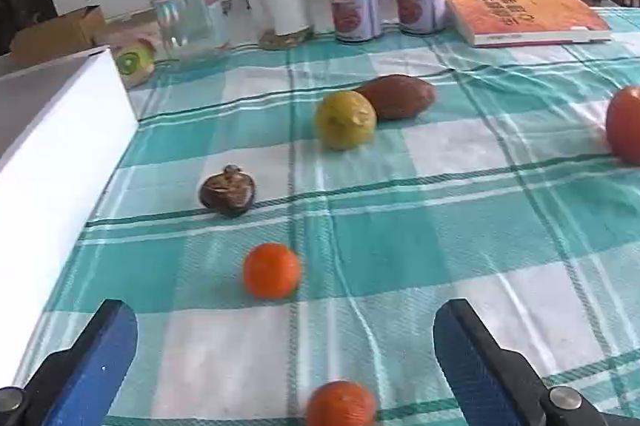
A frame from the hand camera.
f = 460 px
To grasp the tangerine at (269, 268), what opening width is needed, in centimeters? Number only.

3.5

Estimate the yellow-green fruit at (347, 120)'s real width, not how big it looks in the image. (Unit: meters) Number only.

0.050

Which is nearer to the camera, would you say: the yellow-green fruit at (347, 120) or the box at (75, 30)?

yellow-green fruit

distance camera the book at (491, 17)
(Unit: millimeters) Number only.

504

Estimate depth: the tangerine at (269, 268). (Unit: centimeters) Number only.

26.5

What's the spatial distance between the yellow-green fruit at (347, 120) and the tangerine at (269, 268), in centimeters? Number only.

14.9

